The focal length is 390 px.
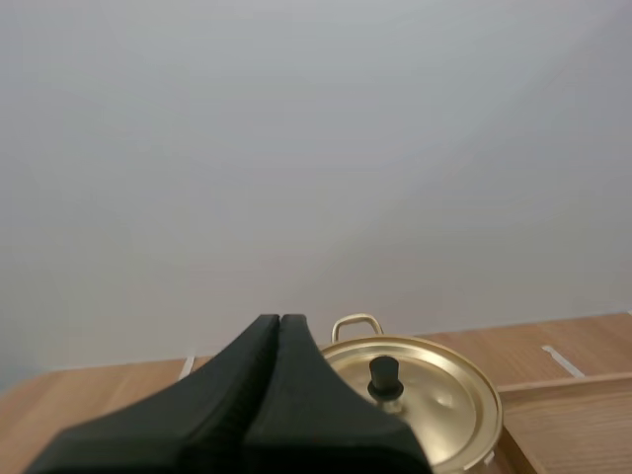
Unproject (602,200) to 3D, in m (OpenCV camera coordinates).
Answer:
(0.358, -0.045, 0.486)

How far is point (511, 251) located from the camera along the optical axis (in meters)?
0.497

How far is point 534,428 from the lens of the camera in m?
0.340

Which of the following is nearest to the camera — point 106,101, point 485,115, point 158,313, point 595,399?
point 595,399

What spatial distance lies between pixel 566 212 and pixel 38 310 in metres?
0.679

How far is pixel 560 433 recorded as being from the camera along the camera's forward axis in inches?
13.12

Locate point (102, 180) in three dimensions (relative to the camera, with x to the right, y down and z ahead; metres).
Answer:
(-0.251, -0.064, 0.433)

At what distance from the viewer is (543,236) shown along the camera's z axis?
1.622 ft

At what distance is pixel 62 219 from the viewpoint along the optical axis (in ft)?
1.455

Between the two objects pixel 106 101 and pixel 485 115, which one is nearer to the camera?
pixel 106 101

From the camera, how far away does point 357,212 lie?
468 millimetres

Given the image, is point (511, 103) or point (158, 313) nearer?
point (511, 103)

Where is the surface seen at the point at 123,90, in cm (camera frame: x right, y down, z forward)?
(-21.3, -15.6, 40.7)

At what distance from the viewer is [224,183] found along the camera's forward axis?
1.460ft

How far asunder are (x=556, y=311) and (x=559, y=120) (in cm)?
25.7

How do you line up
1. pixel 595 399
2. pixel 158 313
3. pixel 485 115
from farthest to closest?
pixel 158 313 → pixel 485 115 → pixel 595 399

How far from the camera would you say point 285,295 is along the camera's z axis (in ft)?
1.617

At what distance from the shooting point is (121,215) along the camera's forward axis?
44.8 cm

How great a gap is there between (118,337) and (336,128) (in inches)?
14.99

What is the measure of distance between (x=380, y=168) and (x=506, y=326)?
28.5 centimetres

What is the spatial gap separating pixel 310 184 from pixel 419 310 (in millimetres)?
223

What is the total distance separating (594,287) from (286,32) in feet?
1.692

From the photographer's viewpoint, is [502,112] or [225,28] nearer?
[225,28]
